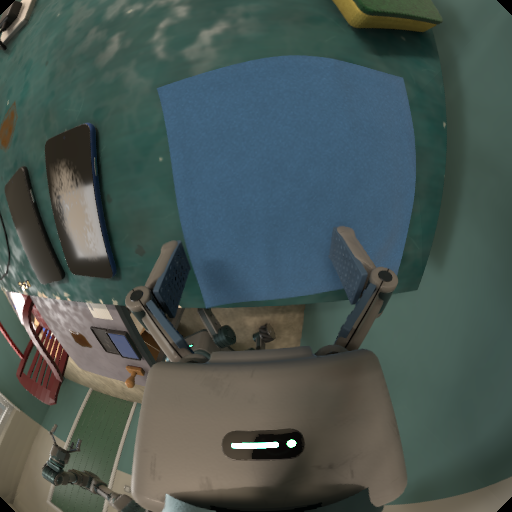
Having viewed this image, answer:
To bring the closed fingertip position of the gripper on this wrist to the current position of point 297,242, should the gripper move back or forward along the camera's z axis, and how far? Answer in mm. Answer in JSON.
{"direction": "forward", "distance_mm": 33}

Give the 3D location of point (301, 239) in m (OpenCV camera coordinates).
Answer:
(0.037, -0.013, 0.169)

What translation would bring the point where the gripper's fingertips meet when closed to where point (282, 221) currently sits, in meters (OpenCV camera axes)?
(0.019, -0.021, 0.025)

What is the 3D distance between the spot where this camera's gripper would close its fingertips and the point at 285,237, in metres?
0.04

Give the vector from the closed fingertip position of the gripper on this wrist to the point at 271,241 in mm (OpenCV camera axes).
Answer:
(11, -6, 33)

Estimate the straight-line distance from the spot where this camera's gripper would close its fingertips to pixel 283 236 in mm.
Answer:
39

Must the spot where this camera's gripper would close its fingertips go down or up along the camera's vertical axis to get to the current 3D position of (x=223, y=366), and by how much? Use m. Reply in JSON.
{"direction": "down", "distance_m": 0.036}

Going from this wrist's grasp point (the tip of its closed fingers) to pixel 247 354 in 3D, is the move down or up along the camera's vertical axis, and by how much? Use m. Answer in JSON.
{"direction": "down", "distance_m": 0.036}

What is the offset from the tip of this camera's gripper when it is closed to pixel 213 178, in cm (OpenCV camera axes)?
(-3.3, -5.1, 1.0)

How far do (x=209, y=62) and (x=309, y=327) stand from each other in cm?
110.4

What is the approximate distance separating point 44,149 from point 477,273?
47.8 centimetres

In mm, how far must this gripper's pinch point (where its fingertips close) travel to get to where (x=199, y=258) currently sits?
64

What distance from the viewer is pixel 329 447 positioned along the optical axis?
32 mm

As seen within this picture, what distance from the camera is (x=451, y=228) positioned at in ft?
0.58

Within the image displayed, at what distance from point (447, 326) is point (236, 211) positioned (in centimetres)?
28.8

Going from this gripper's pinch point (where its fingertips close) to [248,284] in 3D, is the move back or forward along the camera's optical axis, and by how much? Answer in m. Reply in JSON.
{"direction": "forward", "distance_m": 0.052}

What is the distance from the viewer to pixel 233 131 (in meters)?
0.13

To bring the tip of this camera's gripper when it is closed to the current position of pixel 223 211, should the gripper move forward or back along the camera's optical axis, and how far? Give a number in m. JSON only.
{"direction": "forward", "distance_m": 0.022}

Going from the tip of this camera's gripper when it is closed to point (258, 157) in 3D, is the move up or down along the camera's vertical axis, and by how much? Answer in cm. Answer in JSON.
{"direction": "up", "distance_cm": 6.5}

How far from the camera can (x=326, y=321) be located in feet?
2.43
